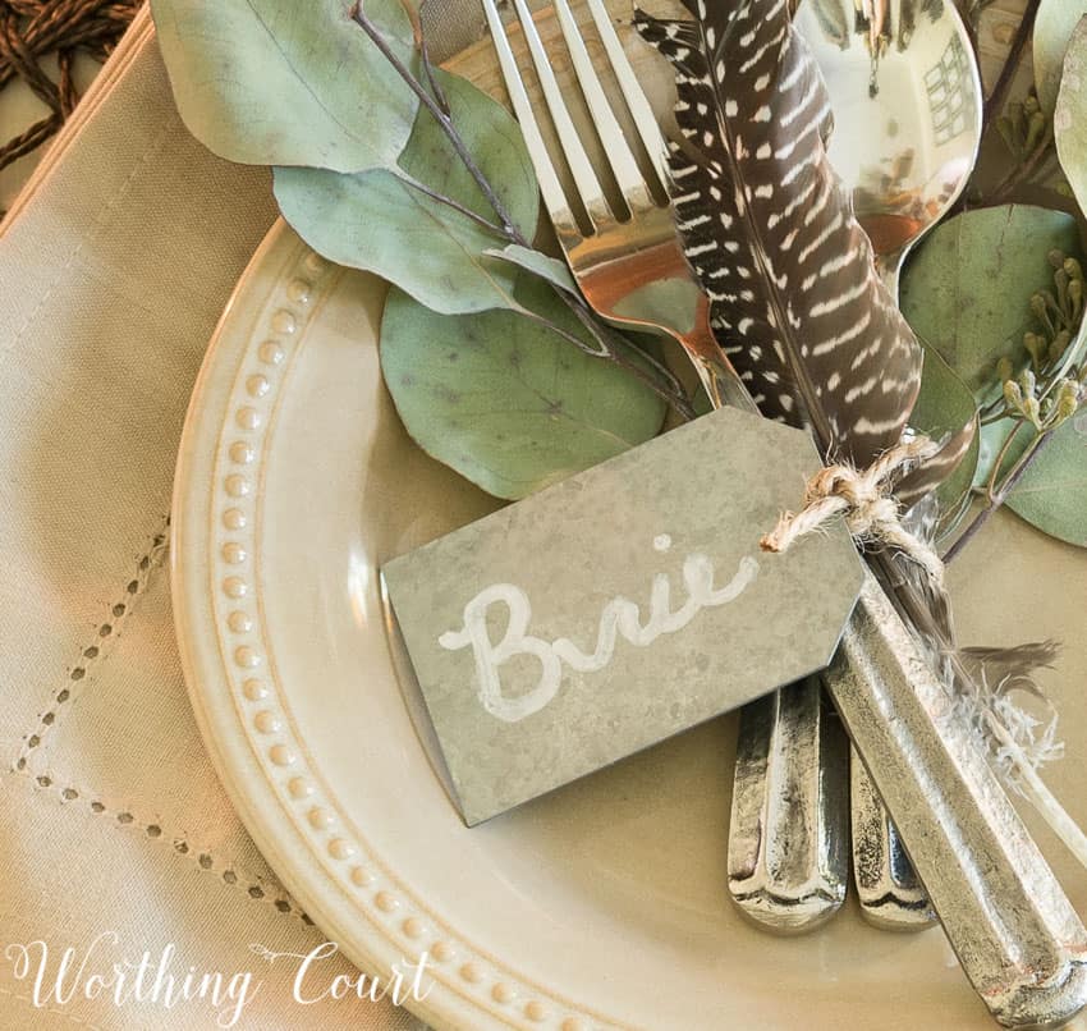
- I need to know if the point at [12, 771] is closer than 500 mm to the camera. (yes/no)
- Yes
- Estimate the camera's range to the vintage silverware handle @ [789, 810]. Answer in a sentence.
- The camera is 290 mm from the vintage silverware handle @ [789, 810].
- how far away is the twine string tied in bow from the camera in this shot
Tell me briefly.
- Depth: 283 mm.
